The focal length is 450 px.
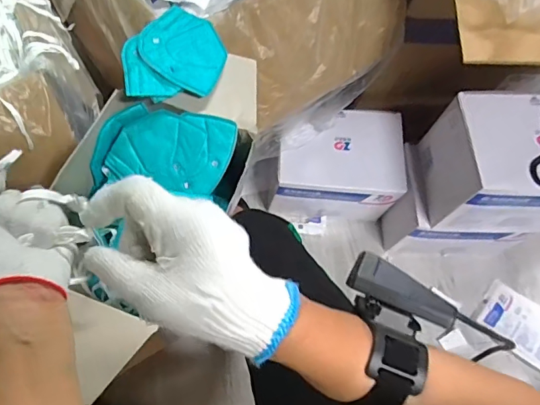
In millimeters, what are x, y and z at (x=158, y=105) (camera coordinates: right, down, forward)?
(-149, -129, 590)

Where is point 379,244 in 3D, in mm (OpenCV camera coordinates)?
(257, 105, 1175)

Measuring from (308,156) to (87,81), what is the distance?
19.80 inches

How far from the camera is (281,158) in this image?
3.292 feet

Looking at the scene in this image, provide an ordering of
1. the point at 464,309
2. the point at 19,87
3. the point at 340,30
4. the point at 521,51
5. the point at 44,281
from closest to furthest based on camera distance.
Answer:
the point at 44,281 → the point at 19,87 → the point at 521,51 → the point at 340,30 → the point at 464,309

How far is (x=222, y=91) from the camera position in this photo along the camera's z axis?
1.925 feet

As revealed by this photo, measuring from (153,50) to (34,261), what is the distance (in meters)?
0.377

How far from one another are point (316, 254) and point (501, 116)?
488mm

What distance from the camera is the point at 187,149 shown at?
22.79 inches

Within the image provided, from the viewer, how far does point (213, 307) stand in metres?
0.281

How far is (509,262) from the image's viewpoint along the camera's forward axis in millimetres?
1169

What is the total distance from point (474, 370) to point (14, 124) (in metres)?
0.566

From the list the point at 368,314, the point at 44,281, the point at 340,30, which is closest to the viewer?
the point at 44,281

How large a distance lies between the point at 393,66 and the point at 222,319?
0.889 meters

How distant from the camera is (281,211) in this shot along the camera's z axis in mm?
1146

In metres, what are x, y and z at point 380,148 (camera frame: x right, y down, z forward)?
(0.229, -0.116, 1.041)

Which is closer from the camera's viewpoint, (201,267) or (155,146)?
(201,267)

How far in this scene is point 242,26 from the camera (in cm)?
65.9

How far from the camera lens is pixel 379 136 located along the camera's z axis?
1.040m

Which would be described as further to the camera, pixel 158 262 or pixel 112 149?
pixel 112 149

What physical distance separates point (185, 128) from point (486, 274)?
89.3 cm

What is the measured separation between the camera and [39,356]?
10.13 inches
